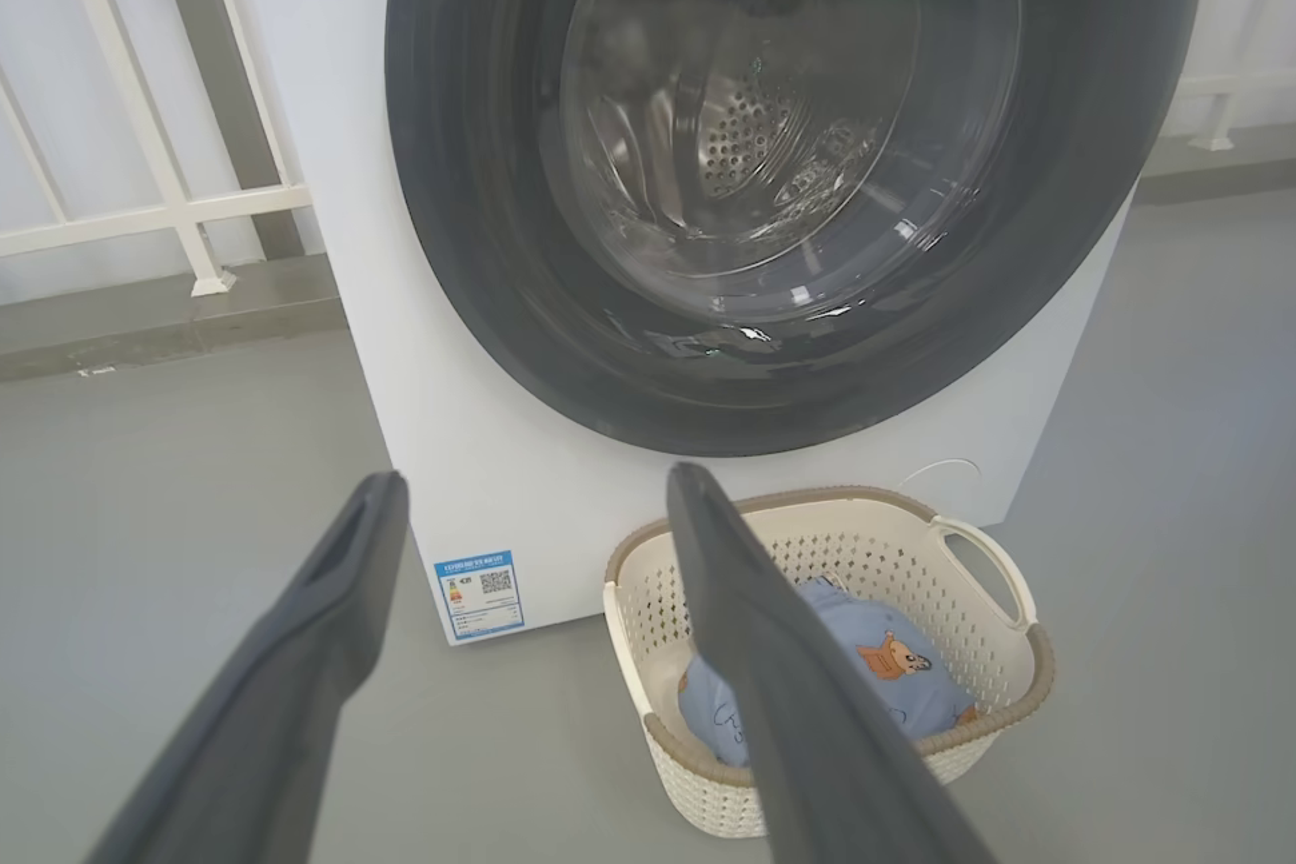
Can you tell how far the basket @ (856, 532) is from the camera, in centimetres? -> 57.3
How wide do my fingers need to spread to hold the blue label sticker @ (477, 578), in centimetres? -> 6.1
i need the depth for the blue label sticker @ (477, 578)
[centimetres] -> 55.1
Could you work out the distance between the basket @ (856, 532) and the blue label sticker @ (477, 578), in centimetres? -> 32.6
